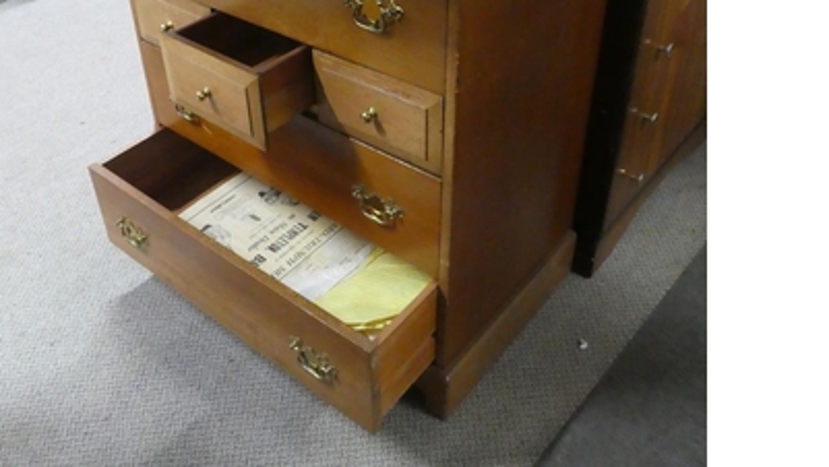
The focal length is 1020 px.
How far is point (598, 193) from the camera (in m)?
2.079
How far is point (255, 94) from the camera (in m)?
1.587
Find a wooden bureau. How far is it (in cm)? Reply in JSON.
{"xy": [354, 3], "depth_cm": 153.1}
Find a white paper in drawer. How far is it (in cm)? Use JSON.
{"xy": [280, 234], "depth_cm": 196.2}
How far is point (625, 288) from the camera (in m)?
2.146
